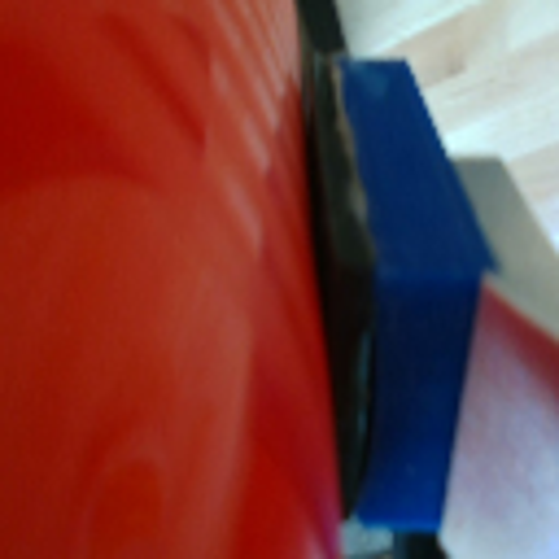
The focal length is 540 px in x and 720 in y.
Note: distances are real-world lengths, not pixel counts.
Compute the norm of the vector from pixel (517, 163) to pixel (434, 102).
8.4cm

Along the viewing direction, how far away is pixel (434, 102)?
42.9cm

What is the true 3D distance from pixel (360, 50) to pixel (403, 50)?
3.3cm

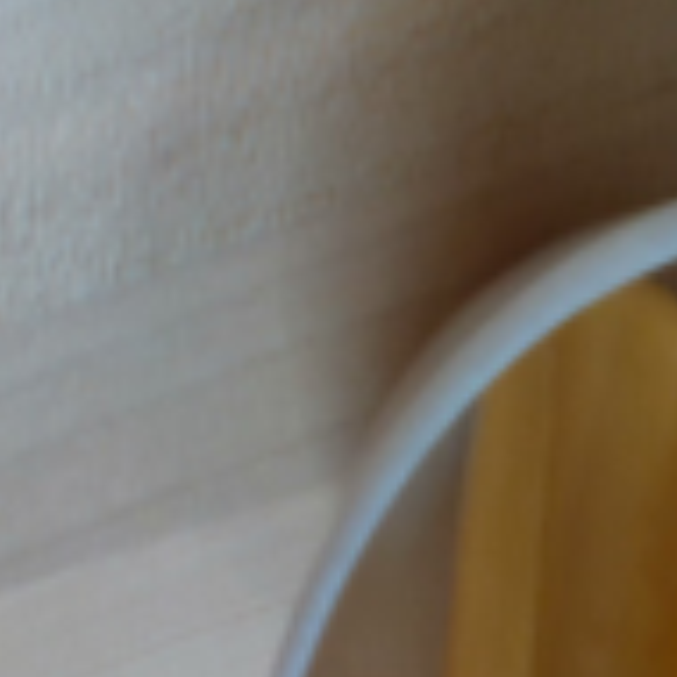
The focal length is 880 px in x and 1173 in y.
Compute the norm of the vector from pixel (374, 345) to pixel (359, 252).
1.2cm

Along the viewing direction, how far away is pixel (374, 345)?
12.1cm

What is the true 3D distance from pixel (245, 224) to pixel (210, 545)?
4.5cm

